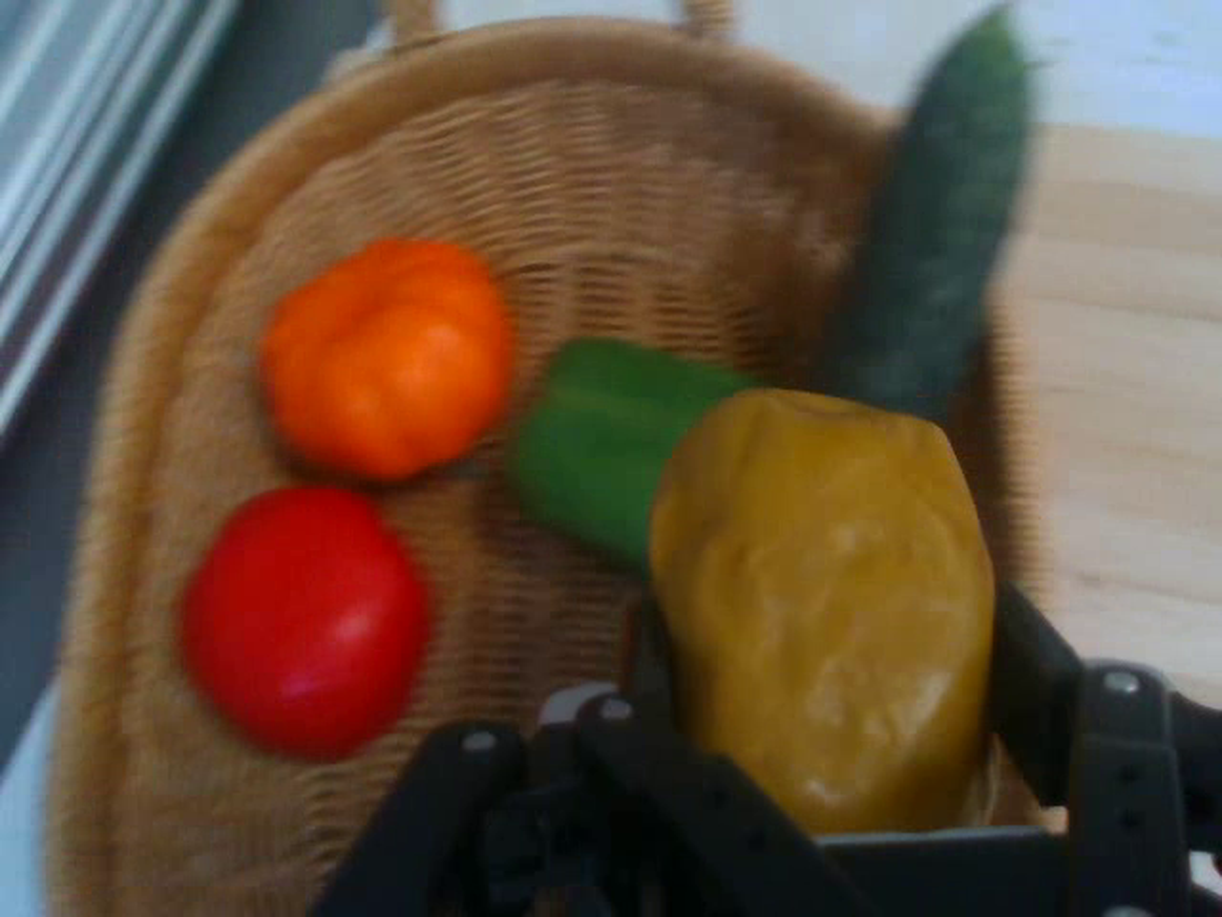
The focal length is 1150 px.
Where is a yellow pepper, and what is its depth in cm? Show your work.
Pixel: (825, 602)
Endpoints: (663, 612), (993, 612)
Apparent size = 993 − 663 = 330 px
Physical size ≈ 4.5 cm
Depth = focal length × physical size / apparent size = 1150 × 4.5 / 330 = 15.7 cm
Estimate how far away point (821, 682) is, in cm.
14.9
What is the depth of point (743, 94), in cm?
36.1
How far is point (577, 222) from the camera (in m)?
0.41
